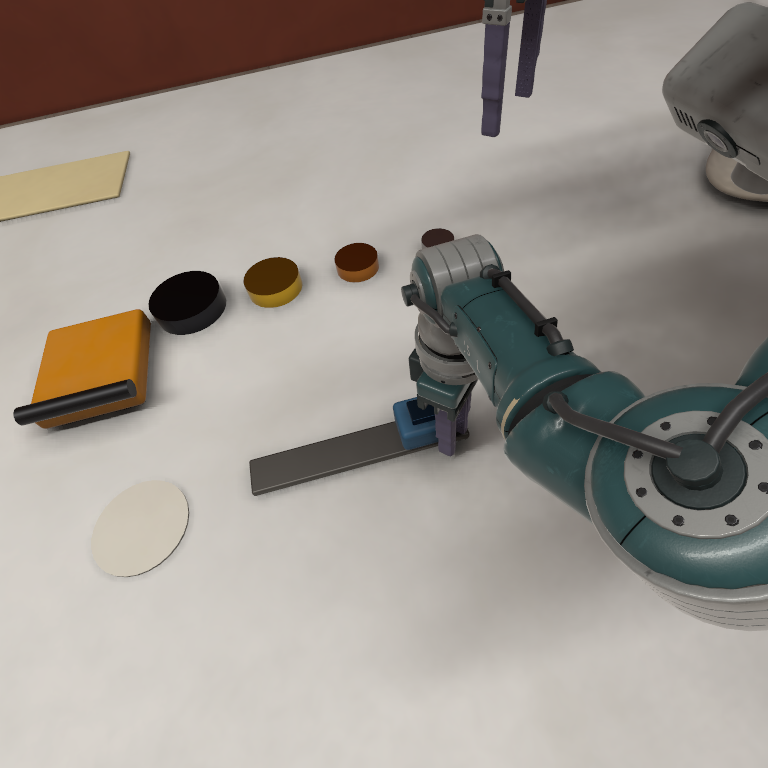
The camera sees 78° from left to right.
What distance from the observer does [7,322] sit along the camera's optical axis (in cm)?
76.7

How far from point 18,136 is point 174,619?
129.5 cm

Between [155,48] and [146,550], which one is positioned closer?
[146,550]

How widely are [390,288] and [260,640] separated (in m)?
0.49

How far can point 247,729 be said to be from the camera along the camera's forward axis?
41.6 centimetres

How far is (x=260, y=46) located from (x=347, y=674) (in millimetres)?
3759

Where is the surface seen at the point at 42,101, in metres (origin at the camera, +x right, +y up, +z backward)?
(-2.220, 1.836, -3.077)

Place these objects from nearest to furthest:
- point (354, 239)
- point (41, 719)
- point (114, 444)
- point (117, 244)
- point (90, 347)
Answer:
point (41, 719)
point (114, 444)
point (90, 347)
point (354, 239)
point (117, 244)

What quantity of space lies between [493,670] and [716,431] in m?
0.36

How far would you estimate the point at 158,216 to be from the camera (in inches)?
35.41

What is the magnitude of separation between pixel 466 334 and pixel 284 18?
12.022 ft

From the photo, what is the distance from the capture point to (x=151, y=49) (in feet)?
9.86

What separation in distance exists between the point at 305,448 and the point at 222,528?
12.6cm

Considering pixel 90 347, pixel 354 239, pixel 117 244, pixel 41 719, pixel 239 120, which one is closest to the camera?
pixel 41 719

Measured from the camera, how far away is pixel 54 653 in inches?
18.46

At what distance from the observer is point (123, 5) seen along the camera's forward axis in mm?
2810

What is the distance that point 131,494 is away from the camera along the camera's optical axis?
22.01 inches

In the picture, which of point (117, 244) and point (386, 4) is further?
point (386, 4)

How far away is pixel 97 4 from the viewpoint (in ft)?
9.12

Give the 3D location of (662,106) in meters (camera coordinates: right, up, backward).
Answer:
(0.553, 0.551, -0.940)

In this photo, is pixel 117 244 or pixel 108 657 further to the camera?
pixel 117 244

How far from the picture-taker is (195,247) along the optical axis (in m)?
0.83

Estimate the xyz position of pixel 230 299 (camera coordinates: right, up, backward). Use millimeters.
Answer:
(-241, 133, -743)
